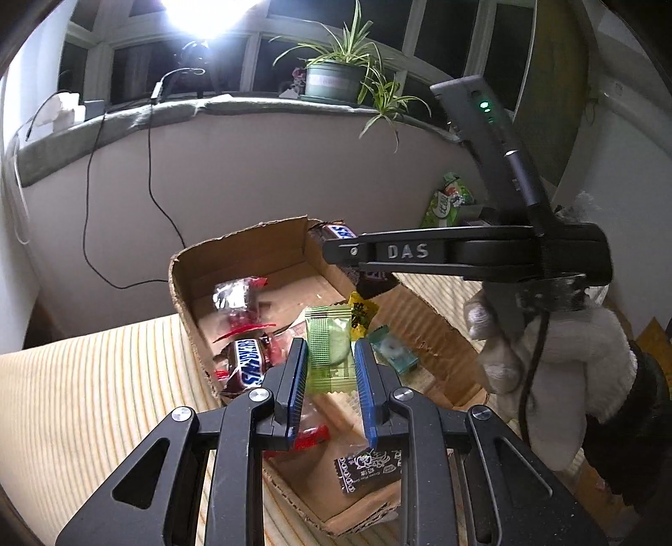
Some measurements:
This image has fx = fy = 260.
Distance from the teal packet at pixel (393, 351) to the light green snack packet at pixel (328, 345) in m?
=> Approximately 0.086m.
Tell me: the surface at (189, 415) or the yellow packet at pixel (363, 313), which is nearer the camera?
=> The surface at (189, 415) is in front.
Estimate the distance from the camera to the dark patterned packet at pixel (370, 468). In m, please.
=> 0.138m.
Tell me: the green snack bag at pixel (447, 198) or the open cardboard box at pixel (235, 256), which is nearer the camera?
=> The open cardboard box is the nearer one.
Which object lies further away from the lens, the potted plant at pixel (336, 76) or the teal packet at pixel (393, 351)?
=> My answer is the potted plant.
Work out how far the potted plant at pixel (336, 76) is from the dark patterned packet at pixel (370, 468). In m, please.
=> About 0.660m.
